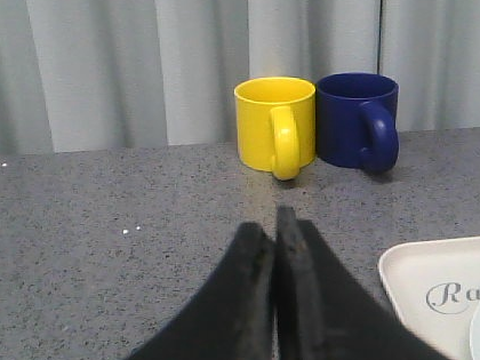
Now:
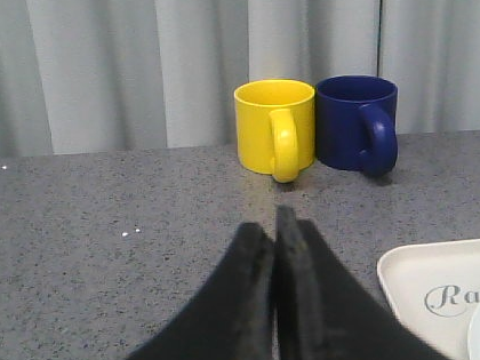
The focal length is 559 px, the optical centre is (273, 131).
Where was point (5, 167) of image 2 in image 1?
[4, 165]
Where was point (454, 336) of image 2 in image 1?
[455, 334]
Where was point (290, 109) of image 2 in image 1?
[291, 106]
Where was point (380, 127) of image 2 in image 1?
[380, 124]
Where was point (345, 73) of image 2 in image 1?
[346, 71]
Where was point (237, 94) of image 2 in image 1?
[237, 91]
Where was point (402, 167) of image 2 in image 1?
[403, 164]
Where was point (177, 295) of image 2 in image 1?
[178, 293]
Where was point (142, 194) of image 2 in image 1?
[142, 192]
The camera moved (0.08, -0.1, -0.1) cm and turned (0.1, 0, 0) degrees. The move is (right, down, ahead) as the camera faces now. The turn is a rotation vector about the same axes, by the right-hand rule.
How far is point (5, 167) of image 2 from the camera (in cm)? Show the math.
In image 1: (4, 165)
Lens distortion: small
With the camera's turn undone = (4, 165) rotated by (-0.1, 0, 0) degrees = (4, 166)
Disparity in x = 4 − 5 = -1 px, too small to triangulate
Estimated depth ≈ 64.8 cm
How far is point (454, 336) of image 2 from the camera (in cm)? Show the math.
In image 1: (455, 334)
Lens distortion: small
With the camera's turn undone = (455, 334) rotated by (-0.1, 0, 0) degrees = (455, 335)
Disparity in x = 455 − 454 = 1 px, too small to triangulate
Estimated depth ≈ 37.8 cm
